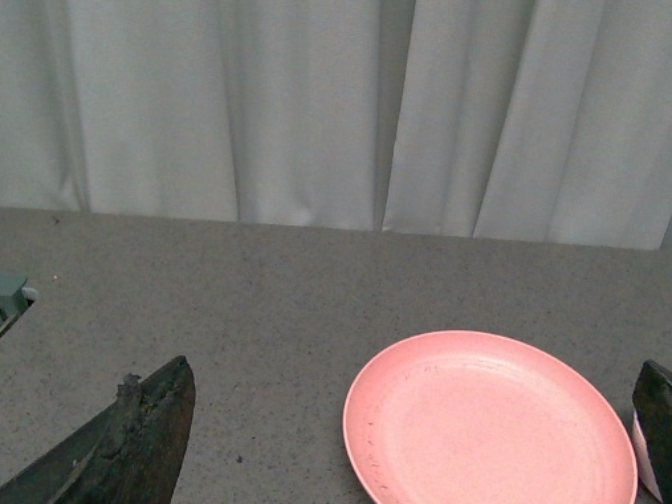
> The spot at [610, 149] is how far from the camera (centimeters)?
I'd say 64.7 cm.
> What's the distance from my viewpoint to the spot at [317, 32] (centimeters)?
Around 60.9 cm.
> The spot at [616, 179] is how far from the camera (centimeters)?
It's roughly 66.6 cm from the lens.
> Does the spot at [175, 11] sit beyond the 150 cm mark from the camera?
no
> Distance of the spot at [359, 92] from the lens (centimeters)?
Around 63.8 cm.
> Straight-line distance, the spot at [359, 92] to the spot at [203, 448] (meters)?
~0.432 m
